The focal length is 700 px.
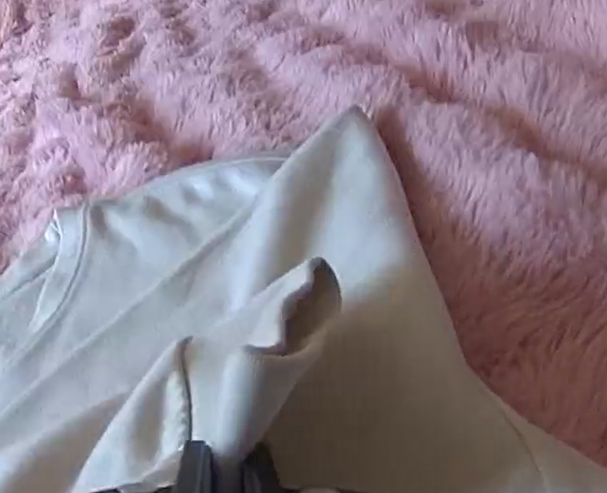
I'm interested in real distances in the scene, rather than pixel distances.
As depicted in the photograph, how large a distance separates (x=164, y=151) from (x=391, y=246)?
0.214m

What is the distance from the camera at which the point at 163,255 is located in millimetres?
342

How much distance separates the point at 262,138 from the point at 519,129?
0.150 metres

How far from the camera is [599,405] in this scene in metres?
0.182

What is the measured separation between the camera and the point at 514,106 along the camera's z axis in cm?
30.8

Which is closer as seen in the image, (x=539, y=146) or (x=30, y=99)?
(x=539, y=146)

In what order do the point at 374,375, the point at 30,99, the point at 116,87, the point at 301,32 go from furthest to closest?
the point at 30,99 > the point at 116,87 > the point at 301,32 > the point at 374,375

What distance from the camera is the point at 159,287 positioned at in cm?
31.4

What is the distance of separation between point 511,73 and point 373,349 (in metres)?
0.171

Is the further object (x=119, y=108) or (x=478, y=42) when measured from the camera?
(x=119, y=108)

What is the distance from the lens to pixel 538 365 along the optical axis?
0.203m

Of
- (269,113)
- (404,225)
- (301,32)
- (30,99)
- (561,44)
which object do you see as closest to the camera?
(404,225)

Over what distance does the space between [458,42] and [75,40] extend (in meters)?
0.737

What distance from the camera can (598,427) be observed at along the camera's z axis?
0.586 feet

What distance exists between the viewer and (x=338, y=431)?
0.637ft

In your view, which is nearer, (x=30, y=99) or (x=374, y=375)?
(x=374, y=375)

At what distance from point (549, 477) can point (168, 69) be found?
48.3cm

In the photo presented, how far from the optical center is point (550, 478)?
167 millimetres

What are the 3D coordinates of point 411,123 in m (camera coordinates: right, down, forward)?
(0.050, -0.057, 0.323)

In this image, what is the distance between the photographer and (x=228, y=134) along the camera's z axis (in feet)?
1.354

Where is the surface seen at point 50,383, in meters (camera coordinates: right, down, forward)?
(-0.112, 0.061, 0.298)

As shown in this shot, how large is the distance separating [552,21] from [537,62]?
0.150 feet

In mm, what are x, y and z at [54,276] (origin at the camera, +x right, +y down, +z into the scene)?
(-136, 15, 372)
